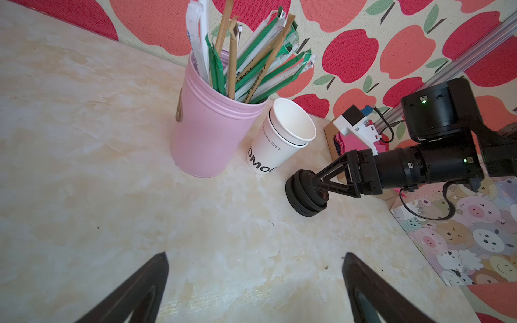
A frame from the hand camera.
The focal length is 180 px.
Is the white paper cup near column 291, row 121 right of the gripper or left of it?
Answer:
right
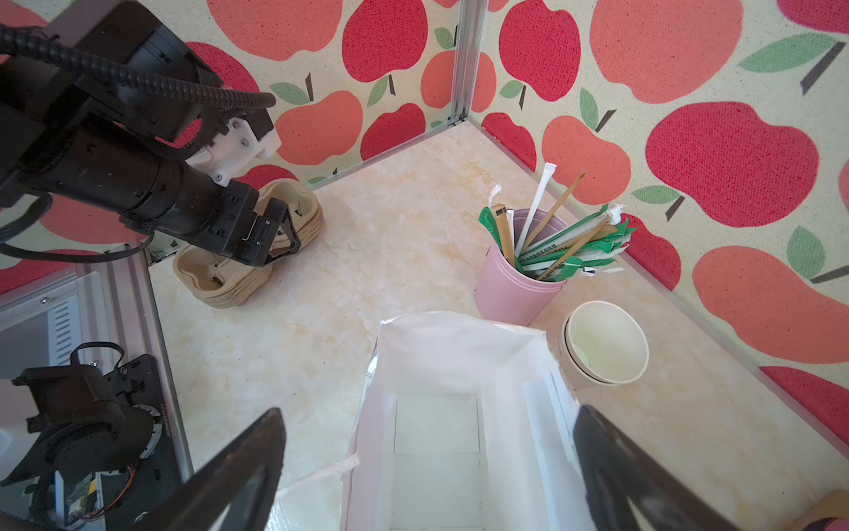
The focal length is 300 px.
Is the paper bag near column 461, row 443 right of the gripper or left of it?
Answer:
right
